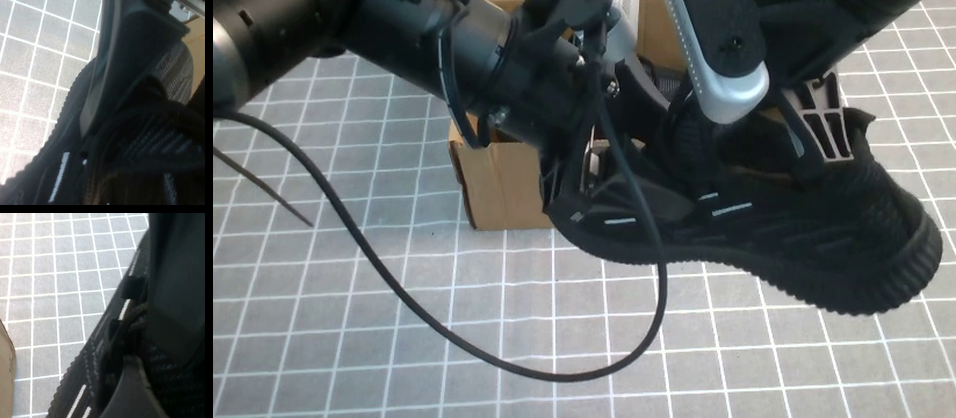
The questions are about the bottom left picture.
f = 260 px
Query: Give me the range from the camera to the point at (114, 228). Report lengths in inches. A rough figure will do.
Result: 21 in.
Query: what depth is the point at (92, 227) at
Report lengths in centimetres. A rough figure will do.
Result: 52 cm.
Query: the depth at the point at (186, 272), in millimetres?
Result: 72 mm.
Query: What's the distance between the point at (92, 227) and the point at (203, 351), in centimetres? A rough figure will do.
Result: 49 cm.
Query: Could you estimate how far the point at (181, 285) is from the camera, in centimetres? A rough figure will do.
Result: 7 cm.
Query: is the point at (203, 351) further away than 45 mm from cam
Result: Yes.
